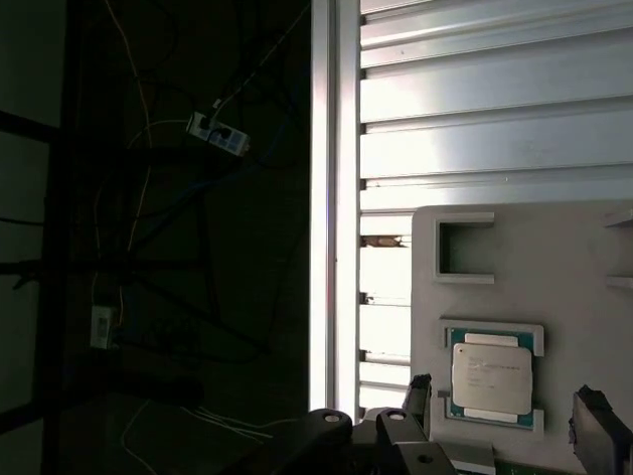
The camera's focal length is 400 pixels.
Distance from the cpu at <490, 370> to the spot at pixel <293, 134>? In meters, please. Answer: 0.986 meters
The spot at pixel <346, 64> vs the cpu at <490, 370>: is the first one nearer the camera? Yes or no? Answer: No.
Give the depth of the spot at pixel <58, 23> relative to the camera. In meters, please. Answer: It's about 1.315 meters away.
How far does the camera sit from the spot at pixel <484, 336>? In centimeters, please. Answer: Roughly 22.0 centimeters from the viewpoint.
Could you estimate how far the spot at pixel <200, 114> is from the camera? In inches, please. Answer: Maybe 47.6 inches.
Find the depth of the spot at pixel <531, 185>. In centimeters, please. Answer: Around 23.0 centimeters.
